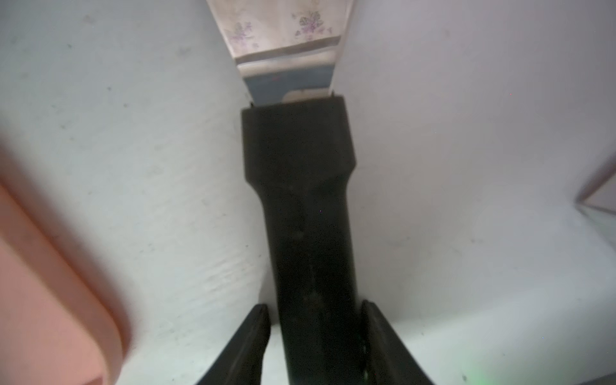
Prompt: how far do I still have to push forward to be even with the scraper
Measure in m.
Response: roughly 0.014 metres

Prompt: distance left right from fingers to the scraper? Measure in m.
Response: left 0.009 metres

